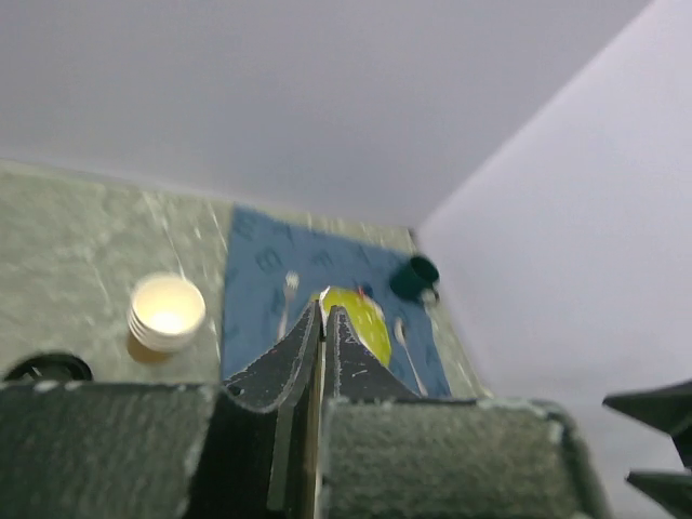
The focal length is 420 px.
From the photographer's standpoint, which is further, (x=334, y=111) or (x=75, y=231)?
(x=334, y=111)

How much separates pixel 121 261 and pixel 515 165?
0.849 meters

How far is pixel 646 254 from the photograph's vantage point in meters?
0.762

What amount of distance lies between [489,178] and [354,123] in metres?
0.409

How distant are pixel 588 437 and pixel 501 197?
54.4 cm

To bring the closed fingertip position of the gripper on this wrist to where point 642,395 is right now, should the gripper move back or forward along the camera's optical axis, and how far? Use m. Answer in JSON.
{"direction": "forward", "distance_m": 0.267}

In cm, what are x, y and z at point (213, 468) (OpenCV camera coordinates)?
(-1.1, 1.7, 3.5)

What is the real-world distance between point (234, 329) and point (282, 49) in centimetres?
45.4

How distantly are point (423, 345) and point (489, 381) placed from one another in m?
0.204

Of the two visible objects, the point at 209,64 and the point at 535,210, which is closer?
the point at 209,64

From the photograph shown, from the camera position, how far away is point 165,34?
58.2 centimetres

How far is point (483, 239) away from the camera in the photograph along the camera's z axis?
1.044m

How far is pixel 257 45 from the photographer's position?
63.4cm

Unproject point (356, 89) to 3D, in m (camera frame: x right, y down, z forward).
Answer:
(0.021, -0.308, 0.752)

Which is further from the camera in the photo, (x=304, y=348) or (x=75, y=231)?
(x=75, y=231)

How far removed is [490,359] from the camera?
101.2cm

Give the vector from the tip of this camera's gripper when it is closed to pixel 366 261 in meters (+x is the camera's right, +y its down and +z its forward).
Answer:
(0.057, -0.020, 0.863)

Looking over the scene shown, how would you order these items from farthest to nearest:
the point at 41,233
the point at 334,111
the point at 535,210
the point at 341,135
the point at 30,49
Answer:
the point at 535,210 → the point at 341,135 → the point at 334,111 → the point at 41,233 → the point at 30,49

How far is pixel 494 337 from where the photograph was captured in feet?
3.302

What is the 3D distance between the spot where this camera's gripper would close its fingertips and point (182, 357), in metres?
0.567

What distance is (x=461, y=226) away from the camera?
1105mm

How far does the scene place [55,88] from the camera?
600 millimetres

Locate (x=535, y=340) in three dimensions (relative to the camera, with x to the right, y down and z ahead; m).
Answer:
(0.418, 0.170, 0.922)

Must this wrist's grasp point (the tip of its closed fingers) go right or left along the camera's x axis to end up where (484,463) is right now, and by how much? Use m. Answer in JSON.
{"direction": "right", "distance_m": 0.016}

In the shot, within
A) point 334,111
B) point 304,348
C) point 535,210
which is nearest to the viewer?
point 304,348

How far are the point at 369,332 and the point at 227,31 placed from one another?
0.589 meters

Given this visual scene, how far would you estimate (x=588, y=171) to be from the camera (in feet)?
2.794
